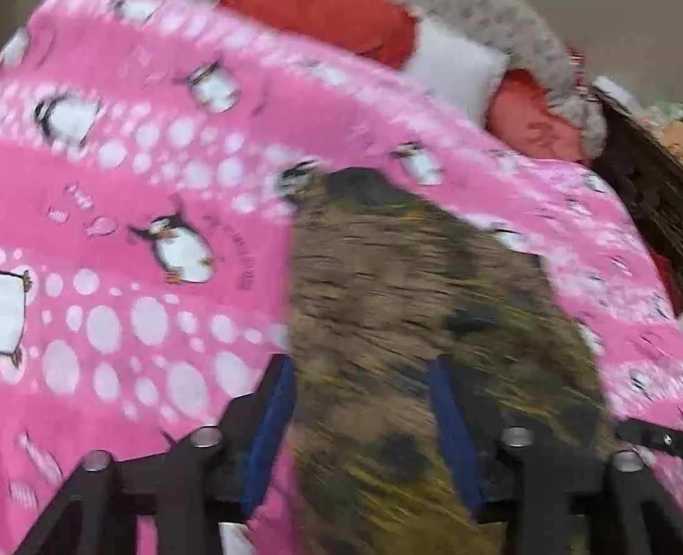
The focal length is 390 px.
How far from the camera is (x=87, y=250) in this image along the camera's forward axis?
156mm

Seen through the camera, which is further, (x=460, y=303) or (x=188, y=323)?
(x=460, y=303)

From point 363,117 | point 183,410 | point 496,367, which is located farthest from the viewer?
point 363,117

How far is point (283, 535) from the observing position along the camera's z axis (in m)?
0.13

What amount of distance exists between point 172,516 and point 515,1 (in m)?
1.20

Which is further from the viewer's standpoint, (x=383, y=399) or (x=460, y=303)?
(x=460, y=303)

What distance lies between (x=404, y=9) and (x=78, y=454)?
895 mm

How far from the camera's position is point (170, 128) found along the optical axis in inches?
8.59

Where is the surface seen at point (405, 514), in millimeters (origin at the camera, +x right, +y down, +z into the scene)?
(23, 90, 123)

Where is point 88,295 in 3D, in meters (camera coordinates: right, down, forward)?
(-0.114, 0.009, 0.146)

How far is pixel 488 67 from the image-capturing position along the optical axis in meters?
0.80

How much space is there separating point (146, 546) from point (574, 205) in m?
0.66

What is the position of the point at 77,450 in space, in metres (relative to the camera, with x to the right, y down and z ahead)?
(-0.099, 0.065, 0.107)

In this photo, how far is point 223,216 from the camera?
21.4 centimetres

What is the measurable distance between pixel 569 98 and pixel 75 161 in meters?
1.27

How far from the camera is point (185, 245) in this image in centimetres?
19.1

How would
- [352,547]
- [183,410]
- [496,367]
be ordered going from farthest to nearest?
[496,367] > [183,410] > [352,547]

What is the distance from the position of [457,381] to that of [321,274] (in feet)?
0.40

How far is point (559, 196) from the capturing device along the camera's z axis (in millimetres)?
540

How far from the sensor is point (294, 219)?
24.0cm

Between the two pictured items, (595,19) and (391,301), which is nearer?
(391,301)

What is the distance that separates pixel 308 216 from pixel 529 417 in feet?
0.57

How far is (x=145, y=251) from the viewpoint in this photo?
0.575ft
